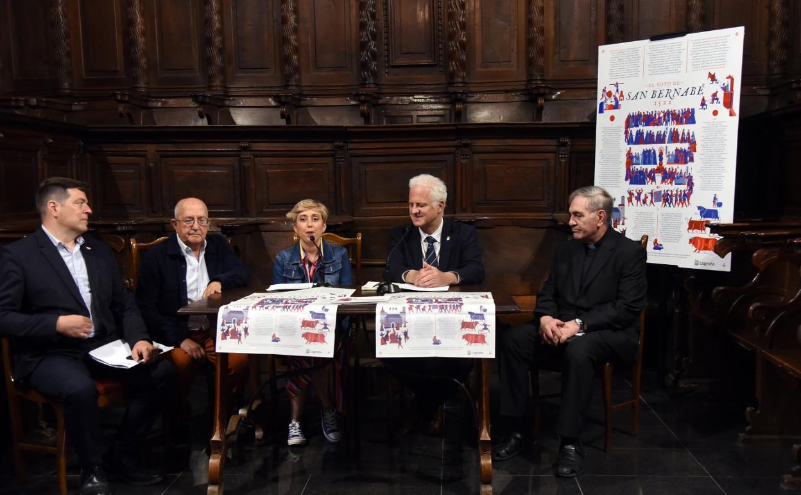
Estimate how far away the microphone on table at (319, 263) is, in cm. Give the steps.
Edge pixels: (323, 236), (328, 286)
True size ≈ 25.1 cm
Apparent size = √((328 - 323)² + (286 - 236)²) = 50 px
Focal length ≈ 650 px
Distance = focal length × true size / apparent size = 650 × 25.1 / 50 = 326.3 cm
